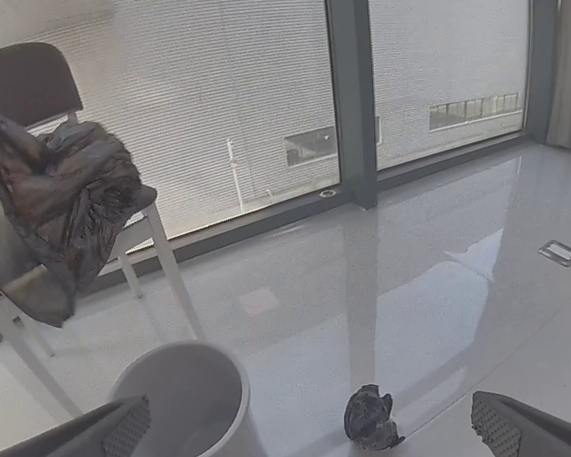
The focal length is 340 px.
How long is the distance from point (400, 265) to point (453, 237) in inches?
10.01

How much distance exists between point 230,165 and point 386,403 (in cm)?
96.2

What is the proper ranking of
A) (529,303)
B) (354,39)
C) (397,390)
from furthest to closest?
(354,39)
(529,303)
(397,390)

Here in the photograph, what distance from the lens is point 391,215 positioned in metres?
1.30

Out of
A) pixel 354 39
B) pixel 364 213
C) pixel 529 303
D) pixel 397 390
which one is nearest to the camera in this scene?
pixel 397 390

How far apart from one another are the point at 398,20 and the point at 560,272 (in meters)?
1.16

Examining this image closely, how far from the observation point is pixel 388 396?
1.674 feet

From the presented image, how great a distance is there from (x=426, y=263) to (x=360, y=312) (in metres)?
0.30

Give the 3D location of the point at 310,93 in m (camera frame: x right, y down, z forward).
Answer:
(0.090, -0.518, 1.248)

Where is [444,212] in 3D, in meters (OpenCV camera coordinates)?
(0.625, -0.067, 1.259)

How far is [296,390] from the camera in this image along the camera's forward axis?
699 millimetres

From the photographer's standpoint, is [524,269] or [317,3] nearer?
[524,269]

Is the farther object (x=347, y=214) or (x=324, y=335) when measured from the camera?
(x=347, y=214)

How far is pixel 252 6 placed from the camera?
1.03m

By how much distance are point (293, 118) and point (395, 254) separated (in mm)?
630

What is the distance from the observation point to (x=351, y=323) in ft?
2.77

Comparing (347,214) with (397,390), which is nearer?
(397,390)

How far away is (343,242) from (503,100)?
1498 mm

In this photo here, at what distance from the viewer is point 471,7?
1.40 m

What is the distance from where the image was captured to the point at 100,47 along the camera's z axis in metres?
0.90

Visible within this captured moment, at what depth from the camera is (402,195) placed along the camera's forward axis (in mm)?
1431

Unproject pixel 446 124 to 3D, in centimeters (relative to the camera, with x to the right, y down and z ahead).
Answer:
(83.3, -54.4, 161.4)

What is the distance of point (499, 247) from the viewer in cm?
101.3
